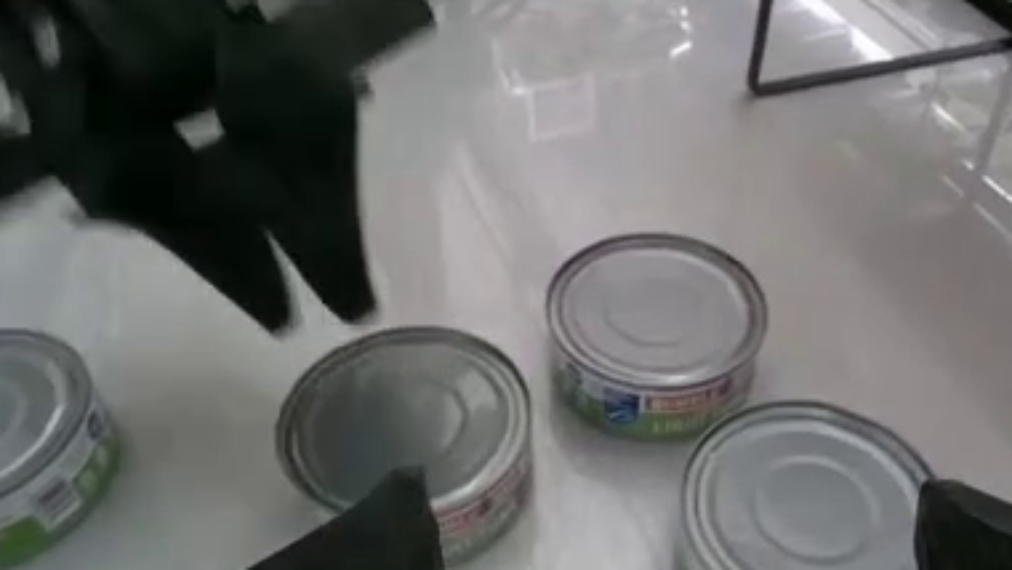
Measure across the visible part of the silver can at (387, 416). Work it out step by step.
Actual size ≈ 9.0 cm
Edge pixels: (298, 378), (528, 477)
Size in the image = √((528 - 298)² + (477 - 378)²) = 250 px
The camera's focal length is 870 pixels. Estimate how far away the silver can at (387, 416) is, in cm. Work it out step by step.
Distance = focal length · actual size / size in the image = 870 · 9.0 / 250 = 31.3 cm
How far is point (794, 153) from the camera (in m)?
0.47
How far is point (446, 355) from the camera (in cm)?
32.0
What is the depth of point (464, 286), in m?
0.39
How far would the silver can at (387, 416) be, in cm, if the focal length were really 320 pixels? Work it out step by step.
Distance = focal length · actual size / size in the image = 320 · 9.0 / 250 = 11.5 cm
